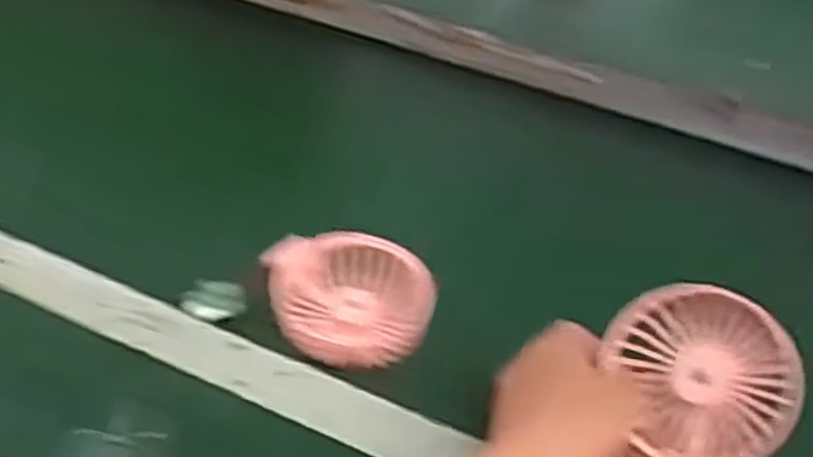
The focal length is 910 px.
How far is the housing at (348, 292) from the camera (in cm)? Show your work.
Edge pixels: (267, 294), (436, 294)
Actual span ≈ 10.3 cm
Span in the image = 436 - 267 = 169 px
Depth = focal length * actual span / span in the image = 910 * 10.3 / 169 = 55.5 cm
